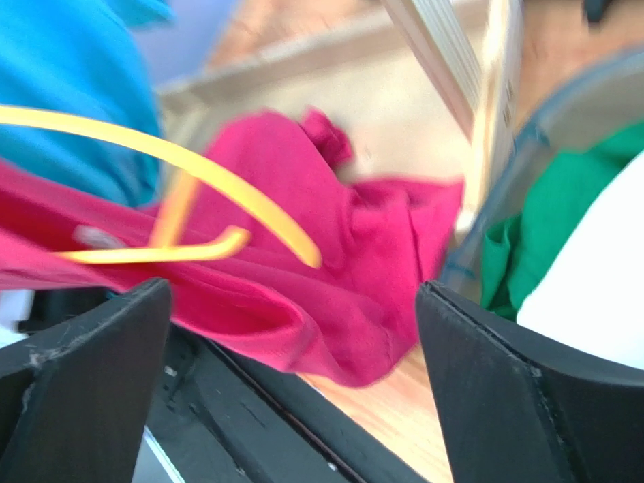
- viewer distance to the surface at (x=141, y=45): 0.708 metres
- viewer distance to the surface at (x=311, y=58): 0.511 metres
- viewer distance to the surface at (x=283, y=375): 0.425 metres
- viewer distance to the surface at (x=108, y=372): 0.097 metres
- viewer distance to the surface at (x=479, y=395): 0.099 metres
